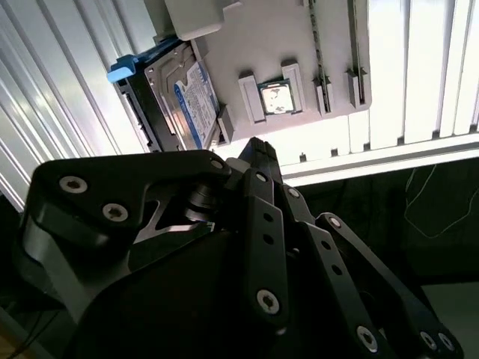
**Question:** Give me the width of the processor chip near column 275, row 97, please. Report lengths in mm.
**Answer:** 34 millimeters

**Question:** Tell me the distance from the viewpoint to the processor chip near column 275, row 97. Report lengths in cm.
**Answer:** 32.6 centimeters

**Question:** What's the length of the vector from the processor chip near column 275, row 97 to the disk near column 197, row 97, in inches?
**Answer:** 3.9 inches

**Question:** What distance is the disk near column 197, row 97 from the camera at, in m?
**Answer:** 0.267 meters

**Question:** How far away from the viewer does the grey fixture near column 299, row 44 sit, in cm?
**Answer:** 30.2 centimeters

